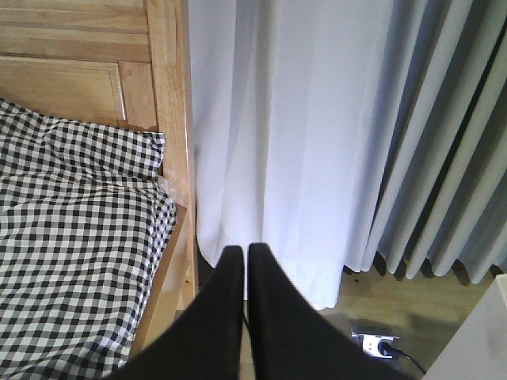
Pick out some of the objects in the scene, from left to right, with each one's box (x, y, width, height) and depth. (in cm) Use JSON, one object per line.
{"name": "wooden bed frame", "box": [0, 0, 197, 357], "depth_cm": 77.3}
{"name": "black white checkered blanket", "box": [0, 99, 176, 280], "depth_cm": 68.1}
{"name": "white curtain", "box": [189, 0, 318, 308], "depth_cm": 91.4}
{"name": "white curtain", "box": [351, 0, 156, 283], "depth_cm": 110.9}

